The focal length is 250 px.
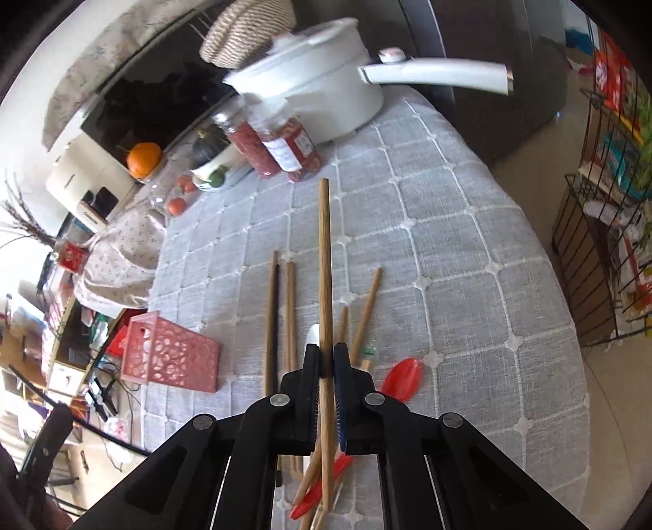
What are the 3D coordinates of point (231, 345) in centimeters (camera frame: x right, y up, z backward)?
(-11.6, -7.1, -28.1)

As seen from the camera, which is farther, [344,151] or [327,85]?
[344,151]

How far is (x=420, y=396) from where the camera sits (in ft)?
0.590

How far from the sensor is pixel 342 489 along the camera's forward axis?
0.544 feet

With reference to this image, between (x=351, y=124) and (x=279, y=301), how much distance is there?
0.284 meters

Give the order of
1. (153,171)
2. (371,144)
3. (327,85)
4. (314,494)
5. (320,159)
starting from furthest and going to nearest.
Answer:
(153,171)
(320,159)
(371,144)
(327,85)
(314,494)

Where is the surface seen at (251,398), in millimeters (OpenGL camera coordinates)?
(-82, -119, -241)

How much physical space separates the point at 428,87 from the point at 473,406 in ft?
1.772

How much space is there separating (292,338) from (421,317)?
0.416 feet

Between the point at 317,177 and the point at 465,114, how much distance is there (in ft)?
1.170

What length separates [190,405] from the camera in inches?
10.63

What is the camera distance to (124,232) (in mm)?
510

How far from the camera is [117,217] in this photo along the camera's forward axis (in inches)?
19.65

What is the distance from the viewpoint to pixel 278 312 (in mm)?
272

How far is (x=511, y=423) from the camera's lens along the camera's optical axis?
13.4 centimetres

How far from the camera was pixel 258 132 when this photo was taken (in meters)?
0.276

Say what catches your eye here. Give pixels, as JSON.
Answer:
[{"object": "bamboo chopstick", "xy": [324, 261]}]

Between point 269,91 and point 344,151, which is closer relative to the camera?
point 269,91
